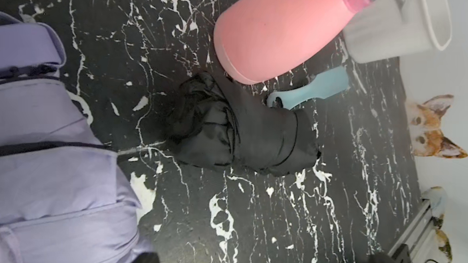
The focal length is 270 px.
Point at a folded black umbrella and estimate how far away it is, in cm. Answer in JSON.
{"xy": [246, 134], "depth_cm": 21.6}
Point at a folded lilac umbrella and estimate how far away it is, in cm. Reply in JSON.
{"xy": [31, 172], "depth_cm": 13.1}
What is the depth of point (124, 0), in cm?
22.1
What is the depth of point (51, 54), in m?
0.162
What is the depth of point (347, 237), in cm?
40.6
